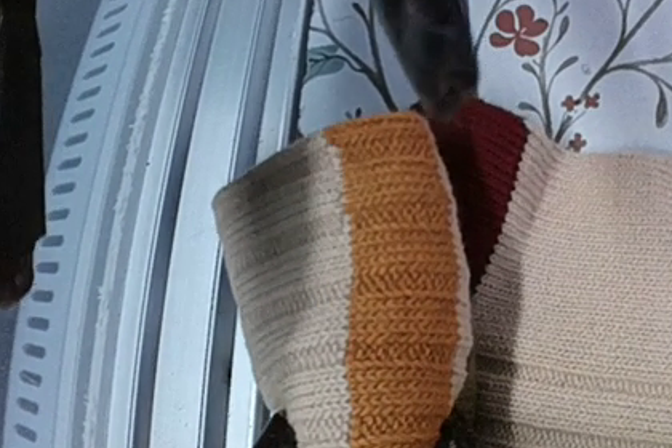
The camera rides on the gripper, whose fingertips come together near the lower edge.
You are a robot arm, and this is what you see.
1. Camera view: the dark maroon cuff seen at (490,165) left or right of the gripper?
right
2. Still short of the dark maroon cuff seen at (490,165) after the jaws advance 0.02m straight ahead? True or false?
true
